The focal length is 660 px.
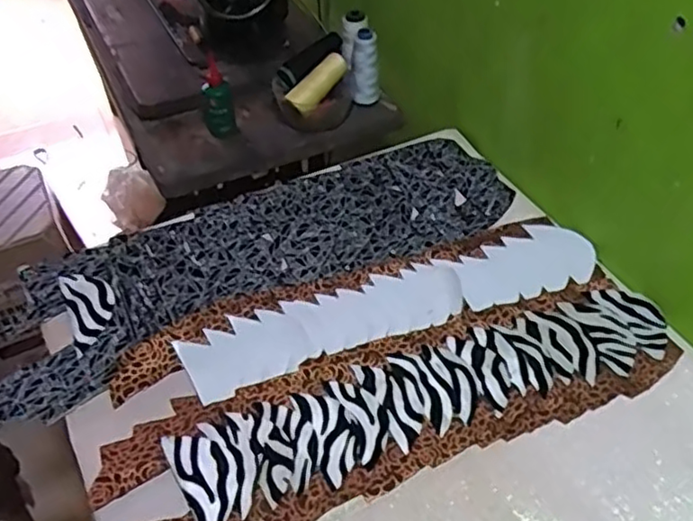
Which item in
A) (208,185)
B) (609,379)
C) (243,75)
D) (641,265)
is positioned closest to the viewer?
(609,379)

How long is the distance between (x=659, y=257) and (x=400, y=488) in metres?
0.393

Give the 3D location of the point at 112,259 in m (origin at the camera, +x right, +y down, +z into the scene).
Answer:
(-0.276, -0.002, 0.775)

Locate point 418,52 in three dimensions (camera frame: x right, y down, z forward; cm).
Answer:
(11.5, -33.3, 105.4)

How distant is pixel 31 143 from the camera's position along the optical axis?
2.559 m

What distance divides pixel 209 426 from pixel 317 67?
1.942 feet

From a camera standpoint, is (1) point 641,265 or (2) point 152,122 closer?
(1) point 641,265

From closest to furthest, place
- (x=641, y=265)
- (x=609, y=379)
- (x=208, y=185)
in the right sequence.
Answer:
(x=609, y=379), (x=641, y=265), (x=208, y=185)

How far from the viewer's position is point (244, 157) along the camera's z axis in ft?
3.217

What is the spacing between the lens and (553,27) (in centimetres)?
74.3

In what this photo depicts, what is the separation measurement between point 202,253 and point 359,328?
226 mm

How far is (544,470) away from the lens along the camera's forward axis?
601 mm

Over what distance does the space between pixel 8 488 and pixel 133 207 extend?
2.819 feet

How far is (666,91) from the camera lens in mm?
625

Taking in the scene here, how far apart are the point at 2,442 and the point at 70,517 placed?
9.05 inches

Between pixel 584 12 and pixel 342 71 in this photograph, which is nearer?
pixel 584 12

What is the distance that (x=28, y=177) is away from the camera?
1.497m

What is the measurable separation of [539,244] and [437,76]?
34.7cm

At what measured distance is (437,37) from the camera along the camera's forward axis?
100.2 cm

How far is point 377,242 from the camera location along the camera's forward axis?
31.96 inches

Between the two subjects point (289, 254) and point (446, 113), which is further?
point (446, 113)

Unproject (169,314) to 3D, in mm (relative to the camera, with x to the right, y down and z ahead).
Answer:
(-199, 60, 741)

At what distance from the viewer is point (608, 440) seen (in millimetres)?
621
